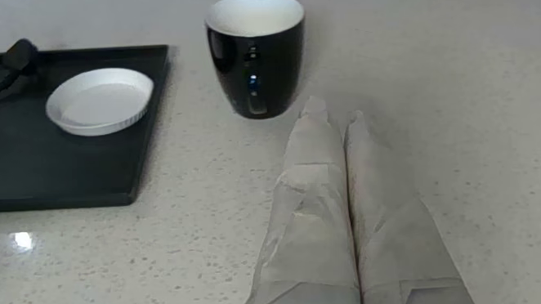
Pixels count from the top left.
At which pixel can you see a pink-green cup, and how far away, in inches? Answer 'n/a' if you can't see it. n/a
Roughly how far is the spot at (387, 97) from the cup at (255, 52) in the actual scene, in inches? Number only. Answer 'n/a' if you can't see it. 5.9
